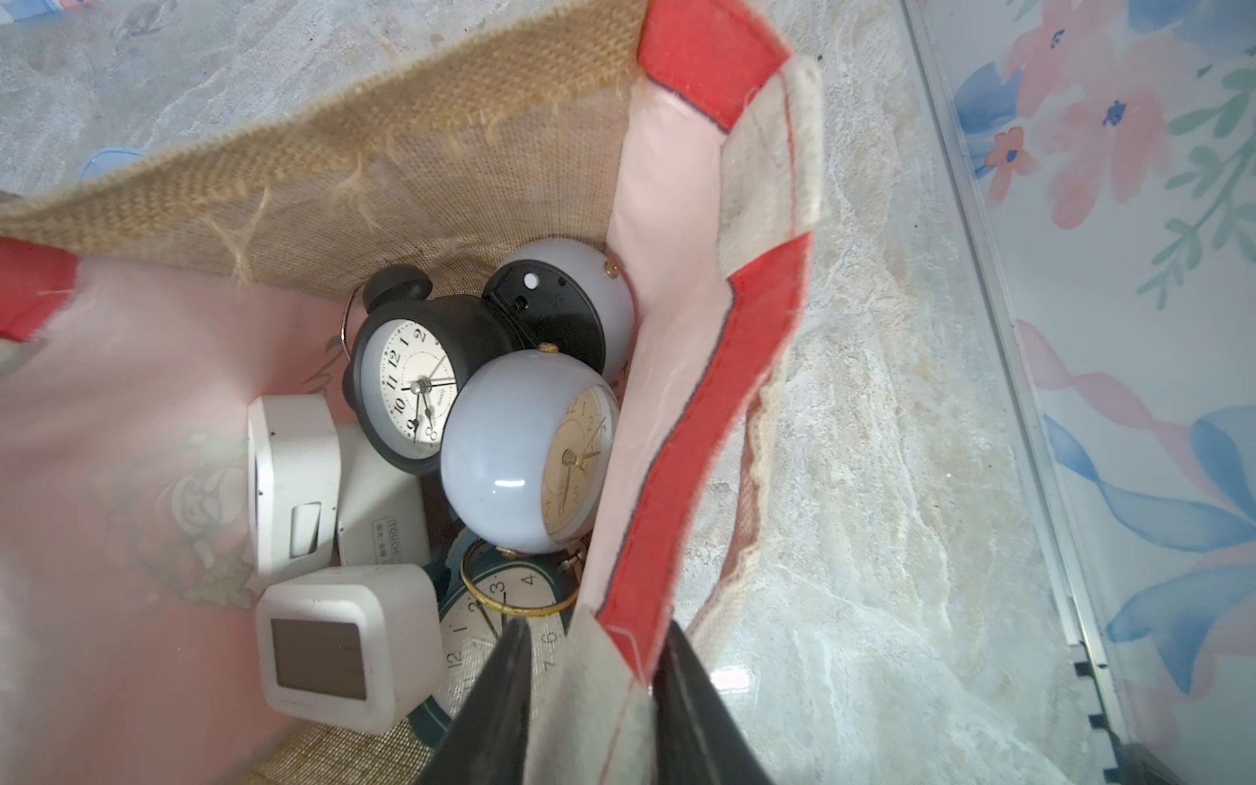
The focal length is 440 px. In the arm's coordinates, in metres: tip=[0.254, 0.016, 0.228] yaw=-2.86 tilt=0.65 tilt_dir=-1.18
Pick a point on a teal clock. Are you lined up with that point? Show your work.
Teal clock: at (530, 587)
Spot straight below the gripper: (609, 643)
Error right in the image ≈ -0.047 m
Error up in the image ≈ -0.016 m (as if seen from straight overhead; perspective puts the point's pixel above the landing spot)
Image right, in the arm's axes = (cos(yaw), sin(yaw)) = (cos(-2.86), sin(-2.86)) = (-0.961, -0.278)
Image up, in the arm's axes = (-sin(yaw), cos(yaw)) = (0.278, -0.961)
Move = error right · image right + error up · image up = -0.047 · (-0.961, -0.278) + (-0.016) · (0.278, -0.961) = (0.041, 0.028) m
New position = tip + move = (0.254, 0.016) + (0.041, 0.028) = (0.295, 0.044) m
Length of the move = √(0.041² + 0.028²) = 0.050 m
Lined up (within 0.02 m)? 0.050 ≥ 0.02, so no
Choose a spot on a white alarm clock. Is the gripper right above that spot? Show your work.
White alarm clock: at (530, 429)
Spot straight below the gripper: (609, 643)
Error right in the image ≈ -0.040 m
Error up in the image ≈ 0.051 m
Image right, in the arm's axes = (cos(yaw), sin(yaw)) = (cos(-2.86), sin(-2.86)) = (-0.961, -0.278)
Image up, in the arm's axes = (-sin(yaw), cos(yaw)) = (0.278, -0.961)
Move = error right · image right + error up · image up = -0.040 · (-0.961, -0.278) + 0.051 · (0.278, -0.961) = (0.053, -0.038) m
New position = tip + move = (0.254, 0.016) + (0.053, -0.038) = (0.307, -0.022) m
Length of the move = √(0.053² + (-0.038)²) = 0.065 m
Lined up (within 0.02 m)? 0.065 ≥ 0.02, so no
